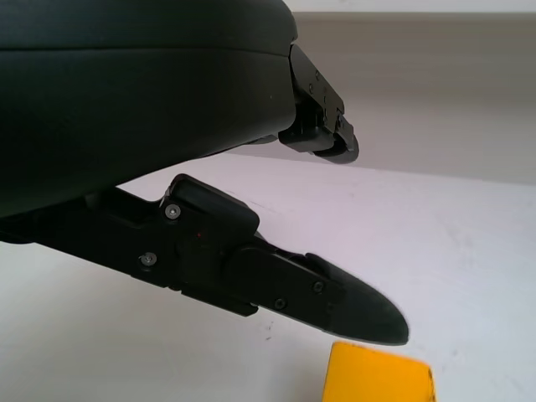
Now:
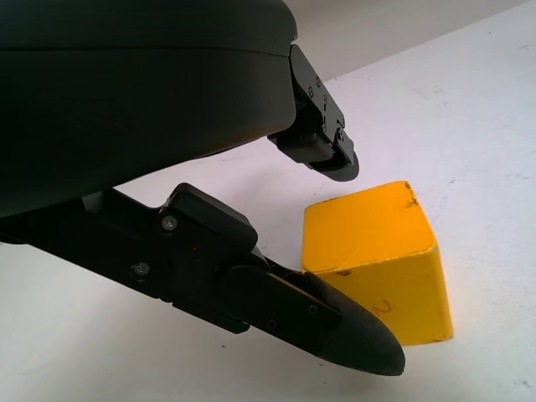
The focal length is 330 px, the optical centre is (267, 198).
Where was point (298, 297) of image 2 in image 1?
on the gripper
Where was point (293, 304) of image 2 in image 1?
on the gripper
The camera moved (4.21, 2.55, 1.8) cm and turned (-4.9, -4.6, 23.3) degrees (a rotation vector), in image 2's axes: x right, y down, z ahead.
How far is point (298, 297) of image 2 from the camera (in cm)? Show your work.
In image 1: it moves with the camera, so can't triangulate
Depth ≈ 8.8 cm
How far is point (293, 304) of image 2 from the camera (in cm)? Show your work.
In image 1: it moves with the camera, so can't triangulate
Depth ≈ 8.8 cm
